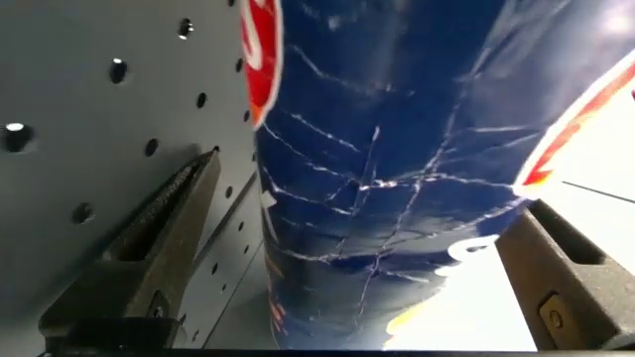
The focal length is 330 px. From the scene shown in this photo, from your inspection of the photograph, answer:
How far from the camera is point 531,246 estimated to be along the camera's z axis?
9.0cm

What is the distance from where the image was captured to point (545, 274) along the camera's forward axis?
3.30 inches

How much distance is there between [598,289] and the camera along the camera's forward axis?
0.071 metres

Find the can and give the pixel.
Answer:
(397, 178)

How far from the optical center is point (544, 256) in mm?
84

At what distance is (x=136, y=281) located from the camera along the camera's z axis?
2.85 inches

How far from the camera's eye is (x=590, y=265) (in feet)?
0.255

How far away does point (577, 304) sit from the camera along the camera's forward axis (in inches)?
2.89
